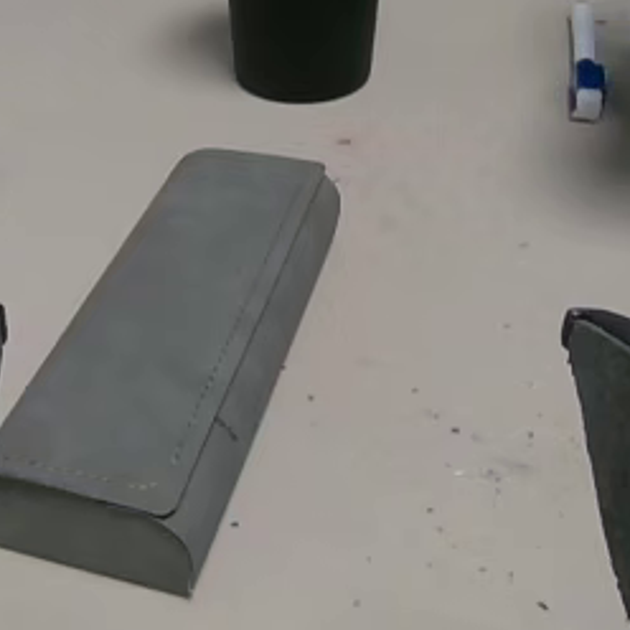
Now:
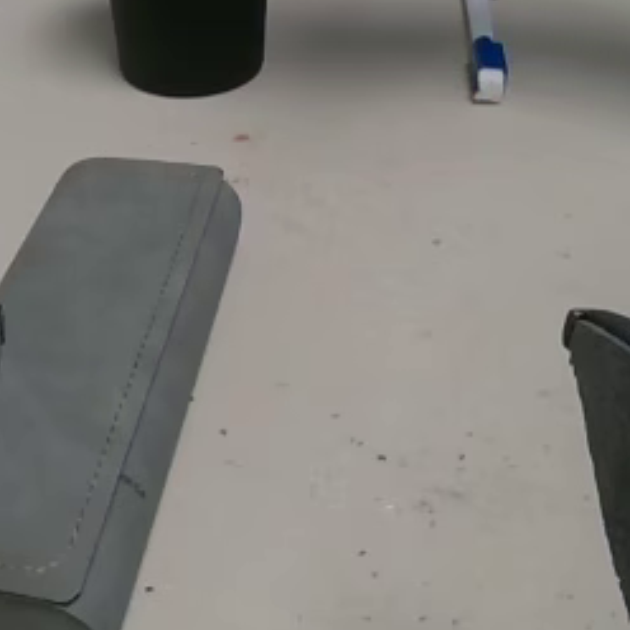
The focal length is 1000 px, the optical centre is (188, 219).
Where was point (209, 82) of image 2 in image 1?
[318, 90]
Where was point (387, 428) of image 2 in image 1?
[462, 404]
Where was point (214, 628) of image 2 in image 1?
[290, 560]
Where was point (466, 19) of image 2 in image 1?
[570, 41]
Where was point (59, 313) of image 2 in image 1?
[169, 279]
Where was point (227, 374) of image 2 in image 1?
[317, 348]
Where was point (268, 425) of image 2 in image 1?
[351, 394]
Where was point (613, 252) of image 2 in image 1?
out of view
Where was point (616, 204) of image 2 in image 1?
out of view
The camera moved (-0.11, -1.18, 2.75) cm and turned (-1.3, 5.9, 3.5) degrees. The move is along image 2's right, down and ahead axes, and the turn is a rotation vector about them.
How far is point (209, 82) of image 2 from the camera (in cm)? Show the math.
In image 1: (318, 90)
Lens distortion: small
With the camera's turn undone = (318, 90) rotated by (1.3, -5.9, -3.5) degrees = (206, 63)
Shift in y = 63 - 82 = -19 px
Pixels from centre = 63 - 219 = -156 px
Depth = (focal length * move down - pixels from centre * move ahead) / shift = (1000 * (-1.18) - (-156) * 2.75) / (-19) = (-1180 - (-429)) / (-19) = -751 / (-19) = 39.5 cm
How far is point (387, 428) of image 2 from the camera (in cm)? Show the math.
In image 1: (462, 404)
Lens distortion: small
With the camera's turn undone = (462, 404) rotated by (1.3, -5.9, -3.5) degrees = (363, 363)
Shift in y = 363 - 428 = -65 px
Pixels from centre = 363 - 219 = 144 px
Depth = (focal length * move down - pixels from centre * move ahead) / shift = (1000 * (-1.18) - 144 * 2.75) / (-65) = (-1180 - 396) / (-65) = -1576 / (-65) = 24.2 cm
